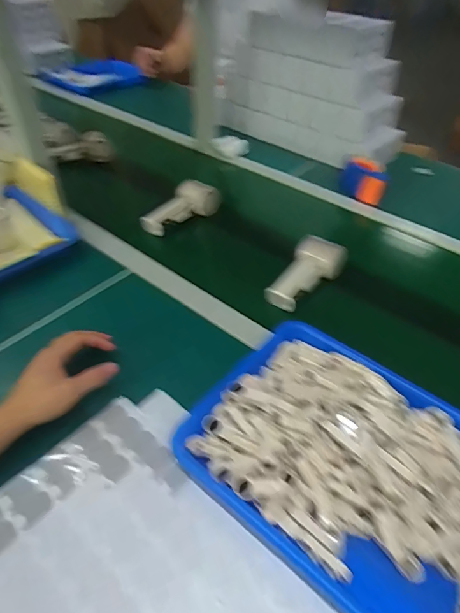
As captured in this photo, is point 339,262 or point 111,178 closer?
point 339,262

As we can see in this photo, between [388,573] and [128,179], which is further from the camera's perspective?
[128,179]

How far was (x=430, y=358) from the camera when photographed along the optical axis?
0.667 metres

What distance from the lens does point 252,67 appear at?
1.035 metres

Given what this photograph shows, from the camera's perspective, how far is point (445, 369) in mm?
658

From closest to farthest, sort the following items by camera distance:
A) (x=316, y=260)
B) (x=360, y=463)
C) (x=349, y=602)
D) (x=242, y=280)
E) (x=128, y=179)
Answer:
(x=349, y=602) → (x=360, y=463) → (x=316, y=260) → (x=242, y=280) → (x=128, y=179)

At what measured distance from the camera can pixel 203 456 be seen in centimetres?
42.0

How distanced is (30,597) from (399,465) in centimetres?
36.7

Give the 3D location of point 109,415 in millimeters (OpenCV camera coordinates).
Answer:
(-142, 129, 466)

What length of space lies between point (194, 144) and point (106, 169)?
251 millimetres

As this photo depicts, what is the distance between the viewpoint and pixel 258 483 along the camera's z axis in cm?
38.4

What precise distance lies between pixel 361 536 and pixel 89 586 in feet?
0.816

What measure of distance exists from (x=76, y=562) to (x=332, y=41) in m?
1.000

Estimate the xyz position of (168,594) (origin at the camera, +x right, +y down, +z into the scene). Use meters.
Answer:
(-0.054, 0.251, 0.343)

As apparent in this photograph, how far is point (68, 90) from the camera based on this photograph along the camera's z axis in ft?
5.188

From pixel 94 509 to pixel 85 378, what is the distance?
136mm

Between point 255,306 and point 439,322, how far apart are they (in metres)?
0.326

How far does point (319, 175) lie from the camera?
949mm

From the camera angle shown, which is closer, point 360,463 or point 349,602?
point 349,602

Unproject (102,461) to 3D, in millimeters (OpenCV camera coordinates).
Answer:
(-136, 166, 421)

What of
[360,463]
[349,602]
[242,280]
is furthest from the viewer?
[242,280]

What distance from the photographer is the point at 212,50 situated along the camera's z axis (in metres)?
0.989

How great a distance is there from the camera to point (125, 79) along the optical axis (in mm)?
1417
